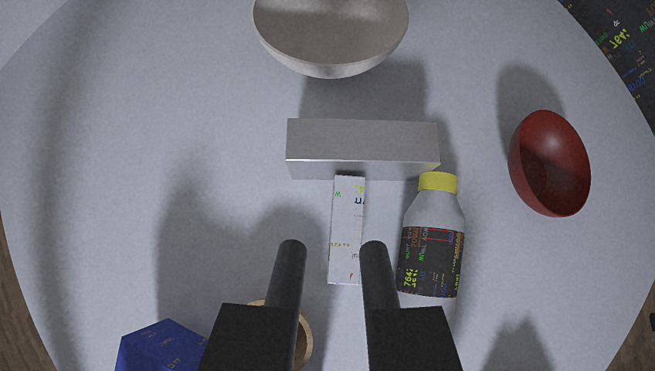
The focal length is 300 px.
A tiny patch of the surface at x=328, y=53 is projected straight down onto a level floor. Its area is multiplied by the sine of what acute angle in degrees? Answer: approx. 90°
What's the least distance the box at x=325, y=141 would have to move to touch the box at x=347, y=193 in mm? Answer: approx. 4mm
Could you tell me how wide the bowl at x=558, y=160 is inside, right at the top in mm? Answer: approx. 93mm
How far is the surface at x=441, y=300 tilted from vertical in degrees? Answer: approx. 81°
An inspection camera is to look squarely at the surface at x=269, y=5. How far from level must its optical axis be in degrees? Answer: approx. 21°
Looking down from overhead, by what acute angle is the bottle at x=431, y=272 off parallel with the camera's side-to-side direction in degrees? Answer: approx. 81°
